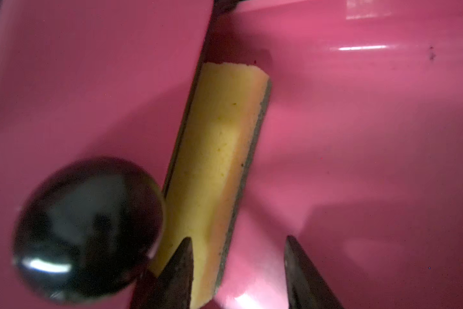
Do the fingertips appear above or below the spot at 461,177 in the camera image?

Below

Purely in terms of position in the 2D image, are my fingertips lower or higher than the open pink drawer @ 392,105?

Lower

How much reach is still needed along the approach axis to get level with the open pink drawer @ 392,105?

Around 29 mm

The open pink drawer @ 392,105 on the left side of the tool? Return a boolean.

False

